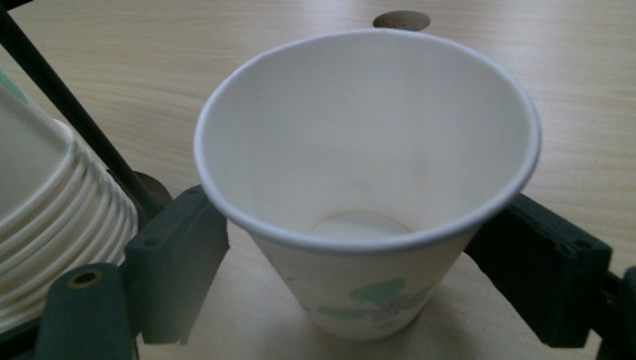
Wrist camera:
> Report the point-to-point distance between the surface at (48, 48) and the surface at (317, 192). (Unit: centimetres) Format: JSON
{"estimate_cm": 38}
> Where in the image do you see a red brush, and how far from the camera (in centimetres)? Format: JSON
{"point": null, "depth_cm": null}
> Camera distance of the cup @ (368, 188) (centimetres)? Format: JSON
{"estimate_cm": 12}
